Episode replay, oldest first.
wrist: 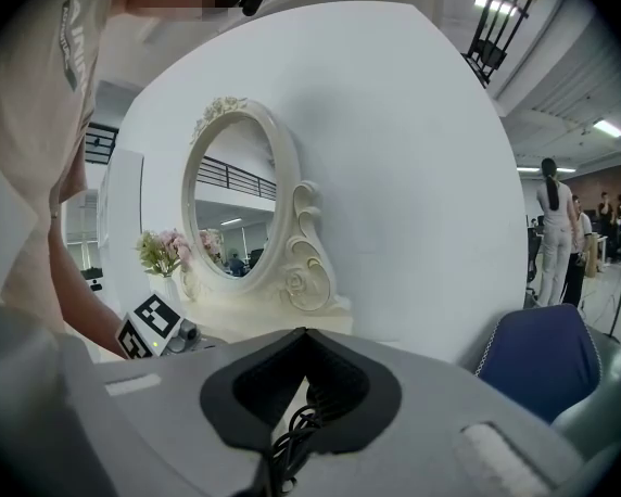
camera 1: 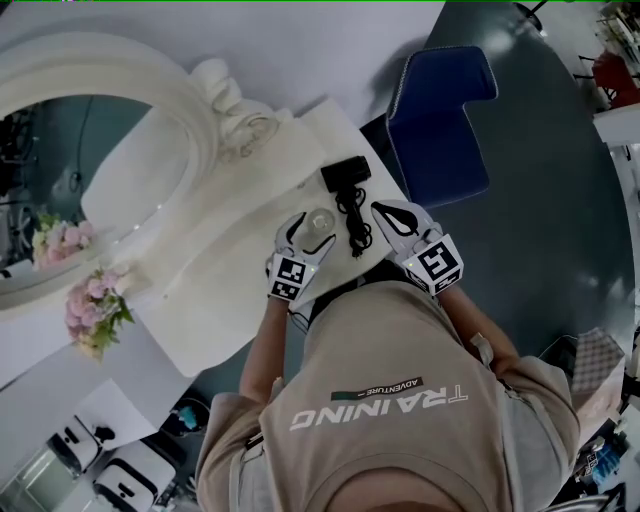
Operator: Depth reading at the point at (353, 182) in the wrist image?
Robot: roughly 37.8 cm
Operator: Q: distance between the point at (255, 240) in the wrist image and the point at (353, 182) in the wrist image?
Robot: roughly 32.4 cm
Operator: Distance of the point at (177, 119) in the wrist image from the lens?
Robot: roughly 63.2 cm
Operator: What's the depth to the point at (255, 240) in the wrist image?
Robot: roughly 49.1 cm
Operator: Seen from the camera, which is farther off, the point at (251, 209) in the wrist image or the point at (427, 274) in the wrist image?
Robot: the point at (251, 209) in the wrist image
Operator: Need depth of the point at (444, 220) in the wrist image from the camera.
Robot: roughly 31.8 cm
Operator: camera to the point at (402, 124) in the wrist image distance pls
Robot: roughly 32.3 cm
